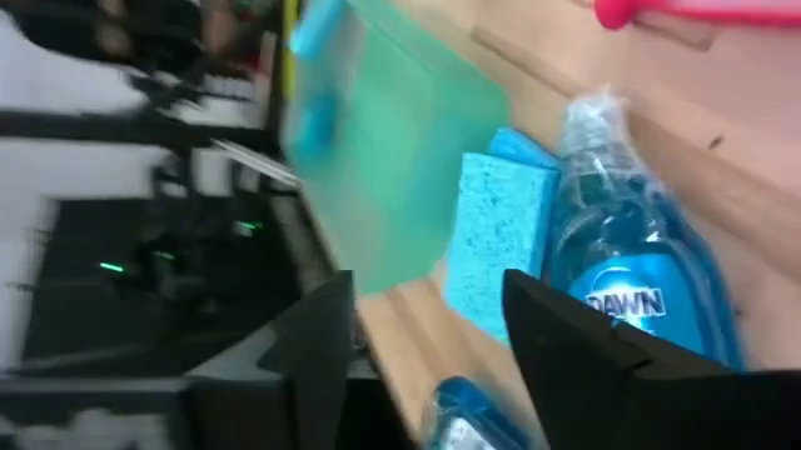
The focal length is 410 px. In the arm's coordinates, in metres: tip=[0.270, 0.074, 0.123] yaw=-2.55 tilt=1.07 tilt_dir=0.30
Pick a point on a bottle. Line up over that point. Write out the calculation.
Bottle: at (632, 264)
Spot straight below the gripper: (642, 256)
Error right in the image ≈ -0.002 m
Error up in the image ≈ -0.003 m
Image right, in the arm's axes = (cos(yaw), sin(yaw)) = (cos(-2.55), sin(-2.55)) = (-0.830, -0.558)
Image up, in the arm's axes = (-sin(yaw), cos(yaw)) = (0.558, -0.830)
Move = error right × image right + error up × image up = -0.002 × (-0.830, -0.558) + (-0.003) × (0.558, -0.830) = (0.000, 0.004) m
Goal = tip + move = (0.270, 0.074) + (0.000, 0.004) = (0.270, 0.078) m
Distance to move = √(0.000² + 0.004²) = 0.004 m
Already lined up (within 0.02 m)? 0.004 < 0.02, so yes
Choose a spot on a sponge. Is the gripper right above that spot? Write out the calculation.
Sponge: at (498, 238)
Spot straight below the gripper: (642, 256)
Error right in the image ≈ -0.079 m
Error up in the image ≈ -0.002 m
Image right, in the arm's axes = (cos(yaw), sin(yaw)) = (cos(-2.55), sin(-2.55)) = (-0.830, -0.558)
Image up, in the arm's axes = (-sin(yaw), cos(yaw)) = (0.558, -0.830)
Move = error right × image right + error up × image up = -0.079 × (-0.830, -0.558) + (-0.002) × (0.558, -0.830) = (0.064, 0.046) m
Goal = tip + move = (0.270, 0.074) + (0.064, 0.046) = (0.334, 0.120) m
Distance to move = √(0.064² + 0.046²) = 0.079 m
Lined up (within 0.02 m)? 0.079 ≥ 0.02, so no
